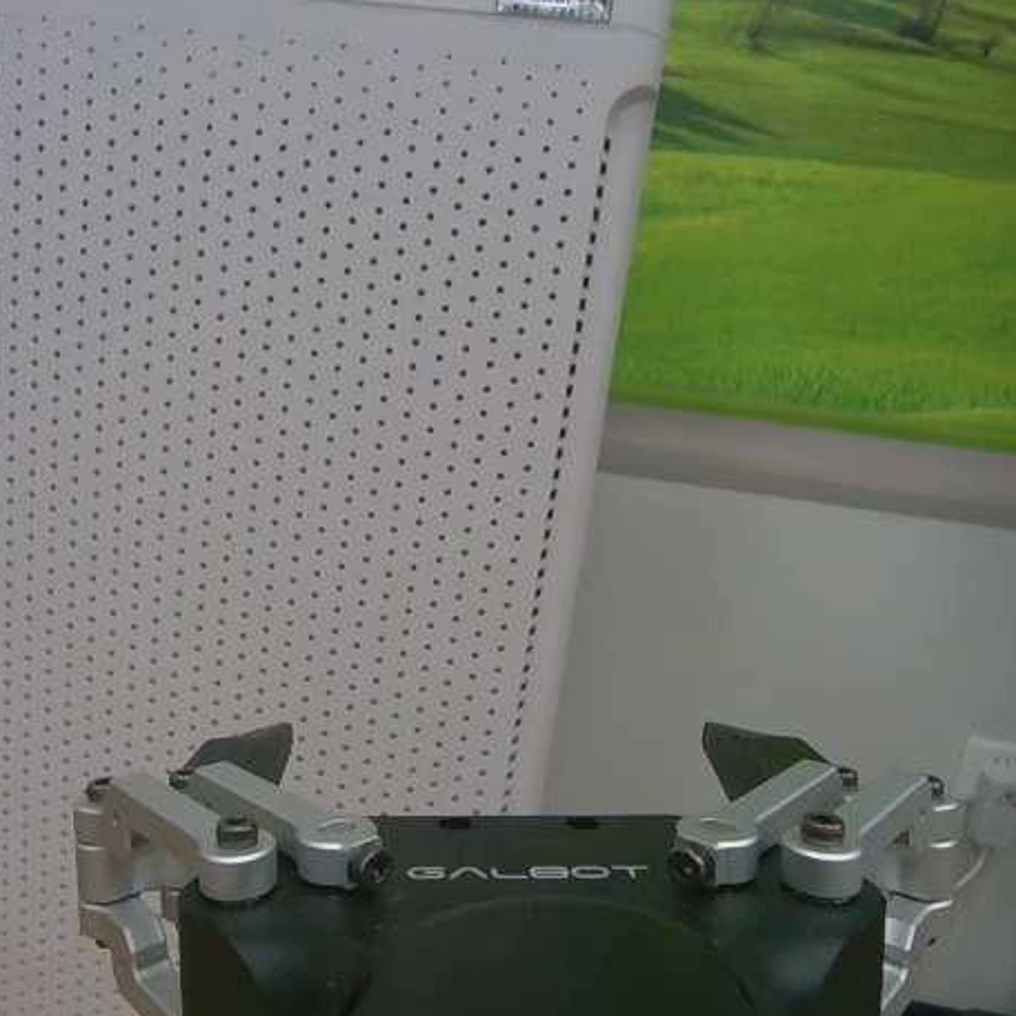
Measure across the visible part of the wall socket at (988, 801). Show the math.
Actual size ≈ 12.5 cm
Edge pixels: (977, 841), (1006, 741)
Size in pixels = sqrt((1006 - 977)^2 + (841 - 741)^2) = 104 px
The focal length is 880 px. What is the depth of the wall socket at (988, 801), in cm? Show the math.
Depth = focal length * actual size / size in pixels = 880 * 12.5 / 104 = 105.8 cm
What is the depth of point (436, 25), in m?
0.536
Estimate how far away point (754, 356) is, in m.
1.006
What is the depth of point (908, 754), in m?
1.056
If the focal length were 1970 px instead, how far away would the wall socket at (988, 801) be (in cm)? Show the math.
Depth = focal length * actual size / size in pixels = 1970 * 12.5 / 104 = 236.8 cm
